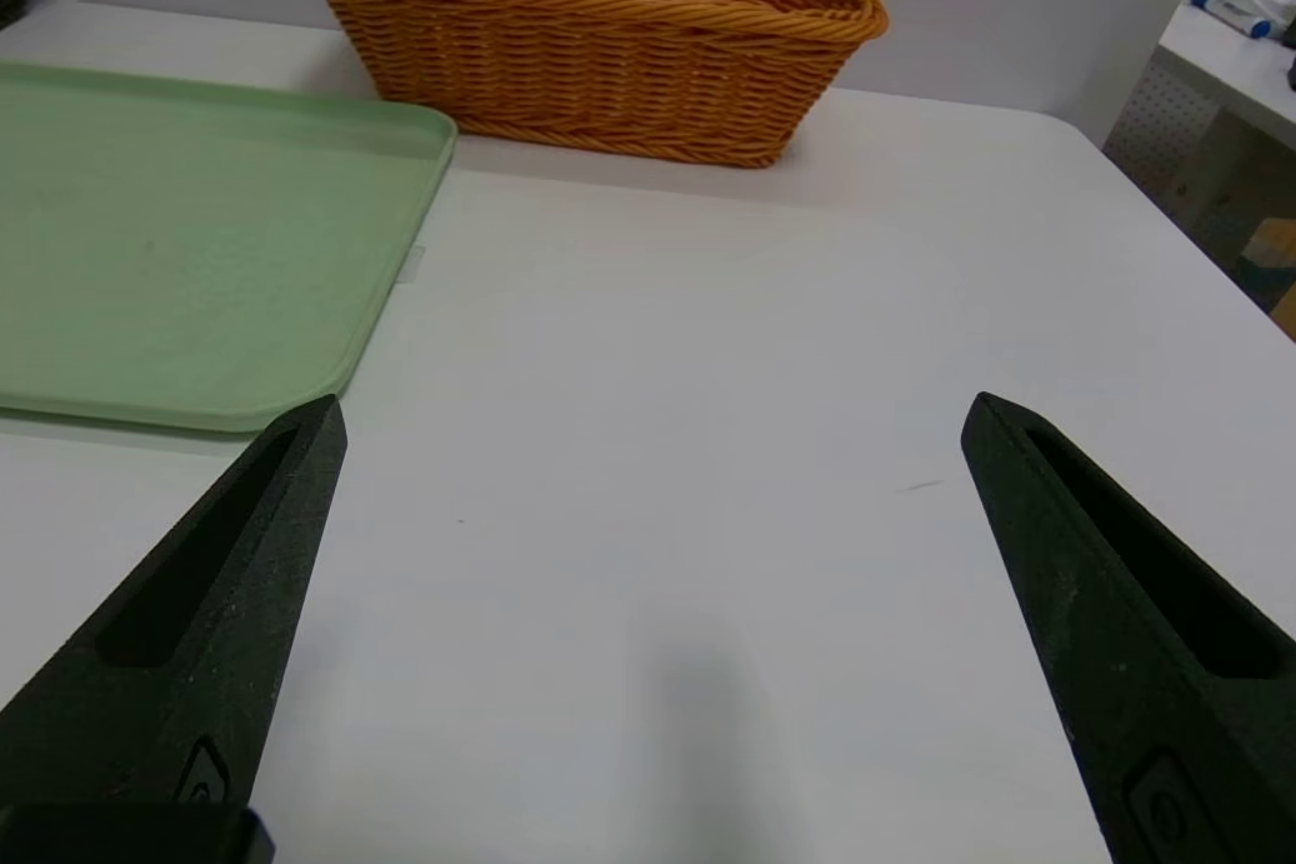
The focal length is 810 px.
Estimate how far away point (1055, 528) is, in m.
0.10
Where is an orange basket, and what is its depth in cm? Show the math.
Pixel: (613, 68)
Opposite edges: (374, 84), (830, 84)
Size in the image = 830 − 374 = 456 px
True size ≈ 24.0 cm
Depth = focal length × true size ÷ size in the image = 810 × 24.0 ÷ 456 = 42.6 cm
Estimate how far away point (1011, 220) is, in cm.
43.2
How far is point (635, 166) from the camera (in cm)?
43.8
